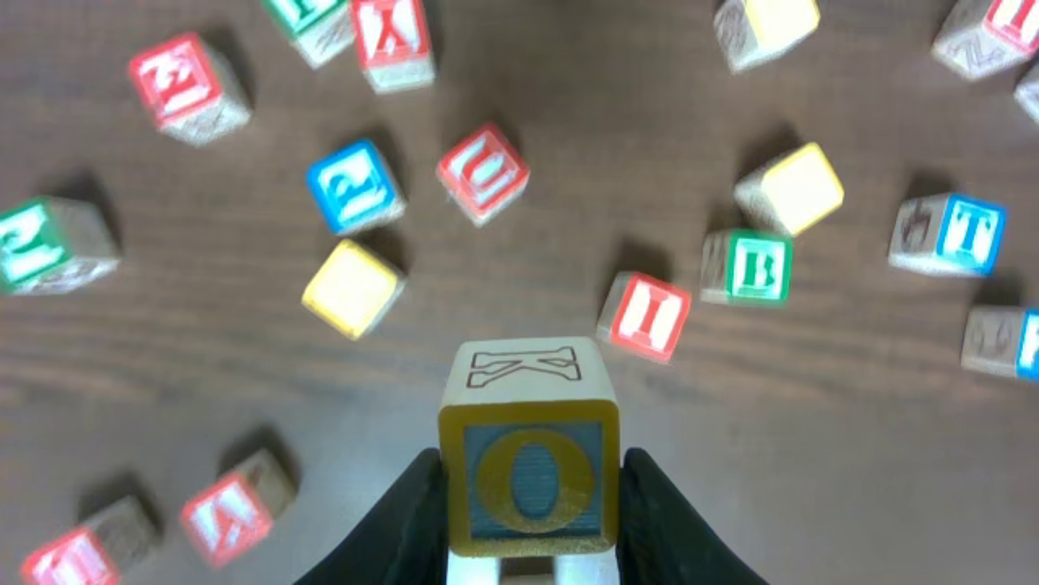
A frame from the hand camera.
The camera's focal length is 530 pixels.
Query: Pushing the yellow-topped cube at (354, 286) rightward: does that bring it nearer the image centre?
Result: yes
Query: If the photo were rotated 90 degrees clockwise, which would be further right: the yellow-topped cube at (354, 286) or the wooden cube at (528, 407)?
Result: the yellow-topped cube
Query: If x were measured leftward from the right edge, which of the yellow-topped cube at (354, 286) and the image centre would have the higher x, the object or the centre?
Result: the object
